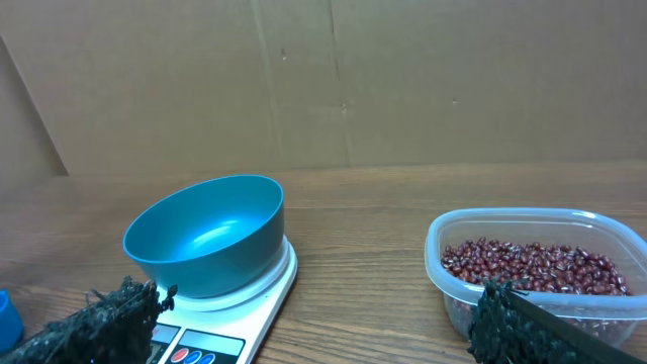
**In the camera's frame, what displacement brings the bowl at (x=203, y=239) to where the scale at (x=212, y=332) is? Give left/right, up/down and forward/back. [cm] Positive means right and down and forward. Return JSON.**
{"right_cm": 4.6, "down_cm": 6.8, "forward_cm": -10.6}

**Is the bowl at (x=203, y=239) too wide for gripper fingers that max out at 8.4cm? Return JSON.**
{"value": true}

